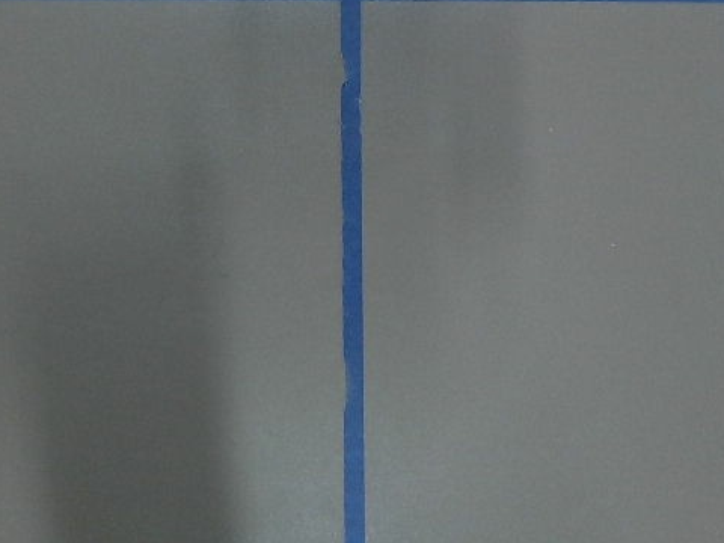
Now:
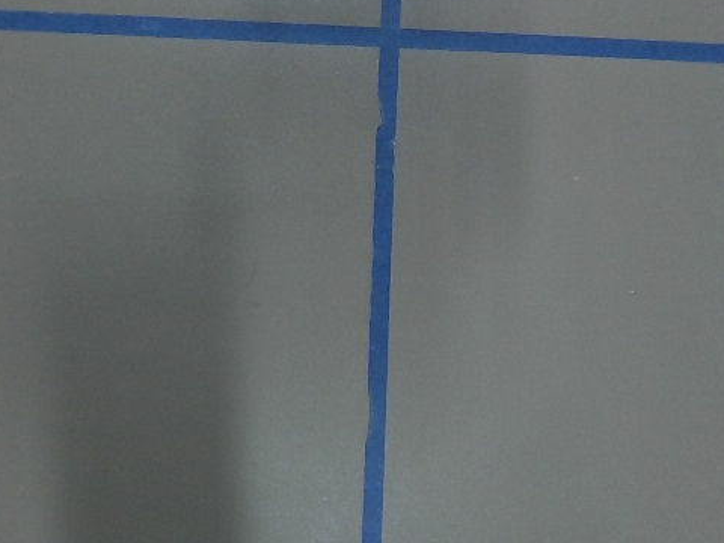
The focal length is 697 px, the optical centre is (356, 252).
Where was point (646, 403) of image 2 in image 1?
[630, 359]
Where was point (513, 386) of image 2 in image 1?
[493, 348]
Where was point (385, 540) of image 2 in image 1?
[368, 509]
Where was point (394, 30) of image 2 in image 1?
out of view
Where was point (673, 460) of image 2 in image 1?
[660, 416]
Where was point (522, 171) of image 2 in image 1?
[495, 124]
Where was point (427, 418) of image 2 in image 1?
[406, 384]
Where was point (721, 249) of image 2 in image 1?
[704, 197]
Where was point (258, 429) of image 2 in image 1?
[233, 402]
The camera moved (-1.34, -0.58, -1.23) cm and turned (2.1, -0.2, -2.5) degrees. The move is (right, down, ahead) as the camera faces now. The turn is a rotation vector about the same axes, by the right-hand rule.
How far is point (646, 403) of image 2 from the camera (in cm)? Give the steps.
Match in image 1: (630, 359)
Lens distortion: small
Corrected for the turn = (630, 359) rotated by (-2.1, 0.2, 2.5) degrees = (629, 398)
Disparity in x = 629 - 646 = -17 px
Pixels from centre = 629 - 356 = 273 px
Depth = (focal length * move right - pixels from centre * move ahead) / disparity = (697 * (-1.34) - 273 * (-1.23)) / (-17) = (-933.98 - (-335.79)) / (-17) = -598.19 / (-17) = 35.2 cm
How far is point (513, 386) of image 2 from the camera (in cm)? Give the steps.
Match in image 1: (493, 348)
Lens distortion: small
Corrected for the turn = (493, 348) rotated by (-2.1, 0.2, 2.5) degrees = (491, 380)
Disparity in x = 491 - 513 = -22 px
Pixels from centre = 491 - 356 = 135 px
Depth = (focal length * move right - pixels from centre * move ahead) / disparity = (697 * (-1.34) - 135 * (-1.23)) / (-22) = (-933.98 - (-166.05)) / (-22) = -767.93 / (-22) = 34.9 cm
